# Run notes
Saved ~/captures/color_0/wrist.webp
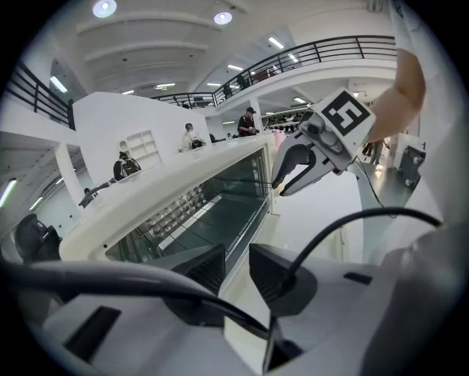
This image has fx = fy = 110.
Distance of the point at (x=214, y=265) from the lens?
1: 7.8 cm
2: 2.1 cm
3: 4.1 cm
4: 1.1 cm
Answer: 1
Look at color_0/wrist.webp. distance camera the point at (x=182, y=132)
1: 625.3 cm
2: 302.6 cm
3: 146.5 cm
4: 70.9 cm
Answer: 2
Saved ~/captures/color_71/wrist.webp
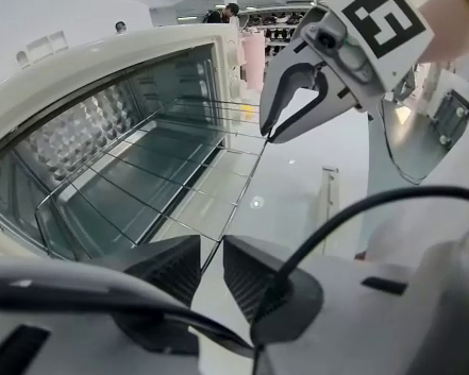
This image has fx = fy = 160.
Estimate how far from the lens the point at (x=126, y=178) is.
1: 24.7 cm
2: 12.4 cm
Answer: 1
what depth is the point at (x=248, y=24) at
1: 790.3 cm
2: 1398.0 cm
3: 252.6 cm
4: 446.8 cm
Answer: 3
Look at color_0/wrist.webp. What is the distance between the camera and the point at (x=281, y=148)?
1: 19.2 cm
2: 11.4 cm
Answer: 1
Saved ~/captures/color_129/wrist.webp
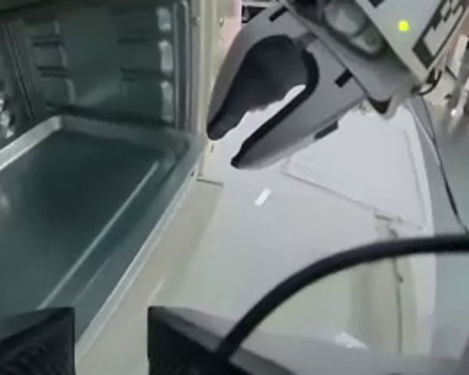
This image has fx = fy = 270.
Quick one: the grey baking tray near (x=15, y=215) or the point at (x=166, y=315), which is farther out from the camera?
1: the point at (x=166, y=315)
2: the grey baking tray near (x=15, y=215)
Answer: 2
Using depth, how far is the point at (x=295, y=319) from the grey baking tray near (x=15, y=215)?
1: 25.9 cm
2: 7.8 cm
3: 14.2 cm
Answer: 1
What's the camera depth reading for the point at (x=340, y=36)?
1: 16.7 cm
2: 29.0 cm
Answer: 1
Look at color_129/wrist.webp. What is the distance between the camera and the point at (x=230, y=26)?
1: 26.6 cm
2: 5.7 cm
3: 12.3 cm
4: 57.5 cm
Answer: 1
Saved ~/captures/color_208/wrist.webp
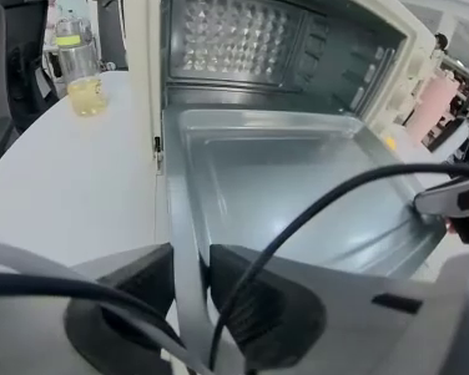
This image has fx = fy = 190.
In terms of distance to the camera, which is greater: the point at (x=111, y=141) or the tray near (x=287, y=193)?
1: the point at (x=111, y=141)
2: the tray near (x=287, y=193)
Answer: 1
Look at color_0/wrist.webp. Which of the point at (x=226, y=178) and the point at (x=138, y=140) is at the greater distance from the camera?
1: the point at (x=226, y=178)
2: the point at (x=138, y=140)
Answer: 2
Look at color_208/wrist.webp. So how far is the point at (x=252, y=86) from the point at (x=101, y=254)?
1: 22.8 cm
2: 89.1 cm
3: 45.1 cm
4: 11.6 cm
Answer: 3
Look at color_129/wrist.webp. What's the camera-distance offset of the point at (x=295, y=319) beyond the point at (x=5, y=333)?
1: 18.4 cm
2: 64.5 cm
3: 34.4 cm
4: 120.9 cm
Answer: 1
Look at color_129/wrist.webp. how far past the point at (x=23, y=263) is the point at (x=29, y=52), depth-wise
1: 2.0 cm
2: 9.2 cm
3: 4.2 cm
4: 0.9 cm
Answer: 2
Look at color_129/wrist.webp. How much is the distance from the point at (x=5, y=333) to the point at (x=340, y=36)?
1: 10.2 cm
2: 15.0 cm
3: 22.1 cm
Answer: 3
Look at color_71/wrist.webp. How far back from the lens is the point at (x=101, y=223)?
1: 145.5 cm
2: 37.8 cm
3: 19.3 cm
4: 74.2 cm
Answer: 3
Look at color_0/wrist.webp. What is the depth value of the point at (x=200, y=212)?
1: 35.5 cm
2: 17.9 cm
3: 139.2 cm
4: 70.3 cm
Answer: 1
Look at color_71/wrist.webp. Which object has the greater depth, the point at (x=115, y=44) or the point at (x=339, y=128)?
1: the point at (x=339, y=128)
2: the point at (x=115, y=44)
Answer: 1
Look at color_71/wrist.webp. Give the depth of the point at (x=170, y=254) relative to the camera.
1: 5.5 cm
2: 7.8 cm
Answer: 2
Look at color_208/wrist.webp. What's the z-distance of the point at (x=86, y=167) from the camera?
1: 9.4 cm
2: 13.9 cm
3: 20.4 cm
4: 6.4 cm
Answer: 3
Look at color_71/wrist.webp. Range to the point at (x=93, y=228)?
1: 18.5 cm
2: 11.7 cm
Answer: 1
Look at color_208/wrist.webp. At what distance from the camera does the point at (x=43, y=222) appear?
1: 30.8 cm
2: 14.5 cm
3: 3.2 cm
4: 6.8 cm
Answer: 2
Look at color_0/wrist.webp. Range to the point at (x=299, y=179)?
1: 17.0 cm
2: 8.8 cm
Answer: 1
